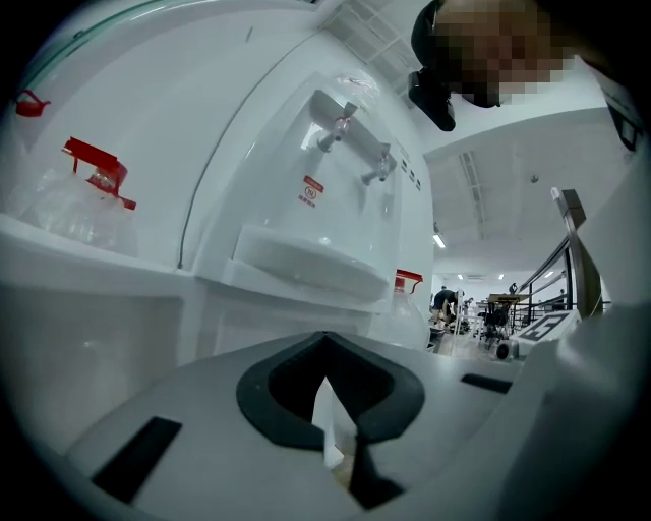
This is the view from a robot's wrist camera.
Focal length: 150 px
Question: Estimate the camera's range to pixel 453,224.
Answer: 163.4 in

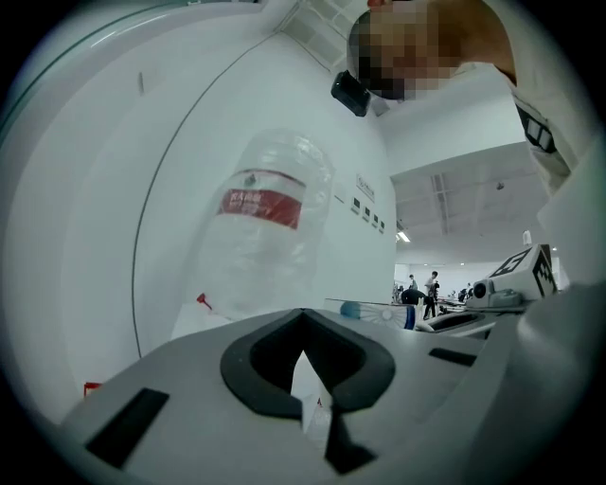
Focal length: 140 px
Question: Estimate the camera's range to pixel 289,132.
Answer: 11.4 in

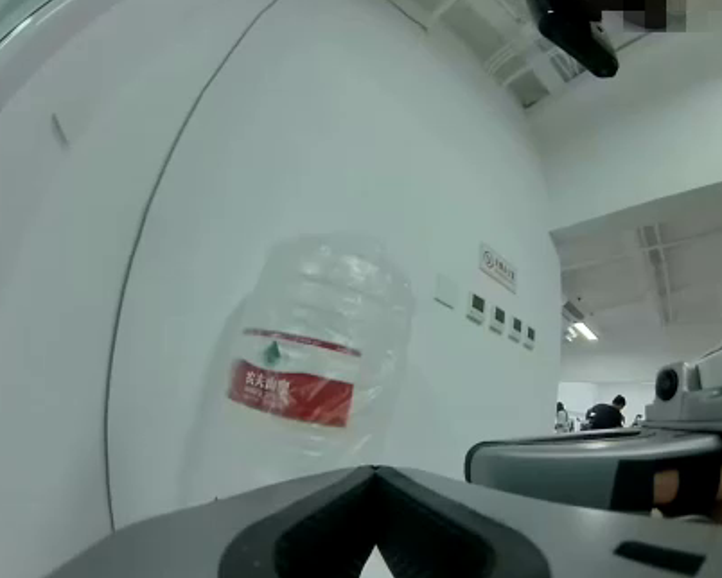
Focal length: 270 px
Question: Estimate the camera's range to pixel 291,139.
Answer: 24.8 in

